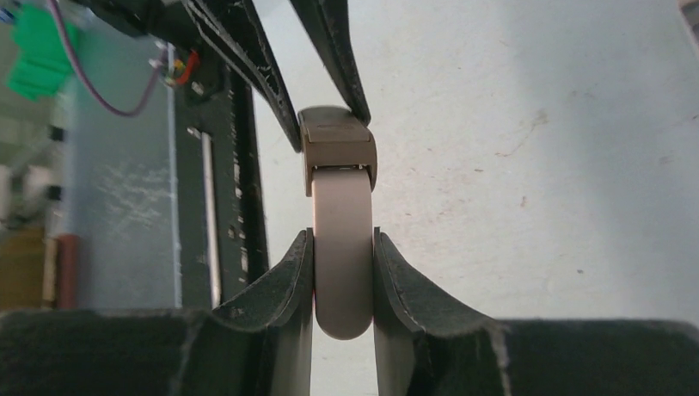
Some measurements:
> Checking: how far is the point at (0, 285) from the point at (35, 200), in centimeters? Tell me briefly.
It comes to 16.9cm.
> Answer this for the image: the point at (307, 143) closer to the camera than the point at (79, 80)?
yes
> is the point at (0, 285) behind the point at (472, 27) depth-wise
yes
